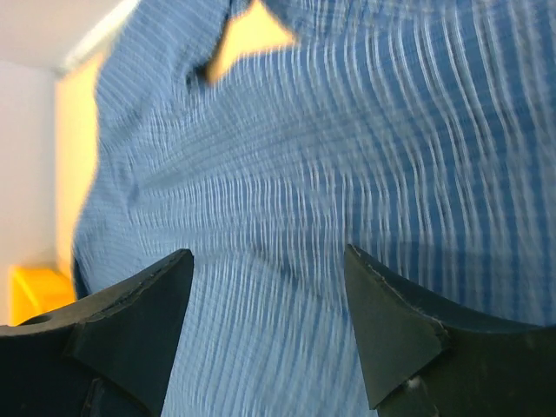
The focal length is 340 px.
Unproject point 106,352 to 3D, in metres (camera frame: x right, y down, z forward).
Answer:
(-0.039, 0.031, 0.076)

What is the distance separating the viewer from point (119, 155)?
1.247 feet

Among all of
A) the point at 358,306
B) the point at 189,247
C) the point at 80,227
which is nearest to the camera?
the point at 358,306

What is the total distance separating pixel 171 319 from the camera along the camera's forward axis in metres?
0.12

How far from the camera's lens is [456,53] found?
13.6 centimetres

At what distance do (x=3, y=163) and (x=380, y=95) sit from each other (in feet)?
2.30

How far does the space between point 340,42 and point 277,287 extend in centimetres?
14.1

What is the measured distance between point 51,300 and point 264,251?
411 millimetres

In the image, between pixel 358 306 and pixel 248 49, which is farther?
pixel 248 49

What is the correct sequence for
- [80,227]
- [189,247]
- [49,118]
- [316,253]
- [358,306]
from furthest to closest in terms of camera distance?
1. [49,118]
2. [80,227]
3. [189,247]
4. [316,253]
5. [358,306]

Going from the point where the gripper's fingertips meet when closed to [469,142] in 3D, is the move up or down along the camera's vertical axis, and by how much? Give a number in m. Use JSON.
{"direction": "up", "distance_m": 0.047}

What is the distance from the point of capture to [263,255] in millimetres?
217

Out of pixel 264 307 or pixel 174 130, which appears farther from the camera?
pixel 174 130

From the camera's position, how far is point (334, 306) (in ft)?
0.59

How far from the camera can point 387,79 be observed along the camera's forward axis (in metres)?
0.16

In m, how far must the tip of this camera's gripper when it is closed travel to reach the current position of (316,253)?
0.05

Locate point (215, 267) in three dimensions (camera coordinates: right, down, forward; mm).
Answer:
(-47, 41, 249)

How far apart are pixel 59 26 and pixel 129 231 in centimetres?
35.0

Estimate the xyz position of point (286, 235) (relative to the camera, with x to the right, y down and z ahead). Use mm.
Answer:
(4, 15, 206)

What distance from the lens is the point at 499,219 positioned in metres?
0.13

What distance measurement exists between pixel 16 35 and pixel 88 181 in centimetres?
25.2

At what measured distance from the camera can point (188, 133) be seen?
0.898ft

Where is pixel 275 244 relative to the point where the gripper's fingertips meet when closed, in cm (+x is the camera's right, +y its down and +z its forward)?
(0.3, 0.1, 6.2)

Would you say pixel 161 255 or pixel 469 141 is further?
pixel 161 255

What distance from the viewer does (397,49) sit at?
0.499ft

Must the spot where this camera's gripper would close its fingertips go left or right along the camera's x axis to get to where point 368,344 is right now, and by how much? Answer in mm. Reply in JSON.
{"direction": "right", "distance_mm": 34}

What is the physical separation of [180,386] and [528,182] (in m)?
0.28
